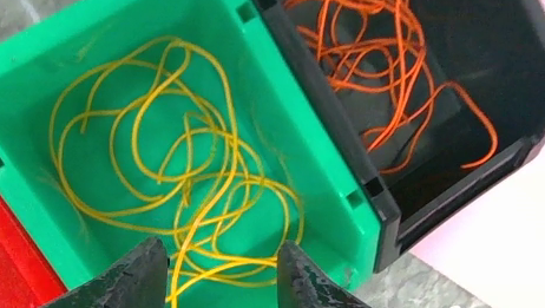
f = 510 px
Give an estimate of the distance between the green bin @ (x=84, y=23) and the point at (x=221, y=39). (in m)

0.063

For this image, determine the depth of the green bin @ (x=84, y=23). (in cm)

18.8

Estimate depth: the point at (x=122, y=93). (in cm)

26.4

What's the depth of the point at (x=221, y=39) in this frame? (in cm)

23.0

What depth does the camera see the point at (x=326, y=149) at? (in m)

0.214

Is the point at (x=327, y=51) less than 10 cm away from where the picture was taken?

No.

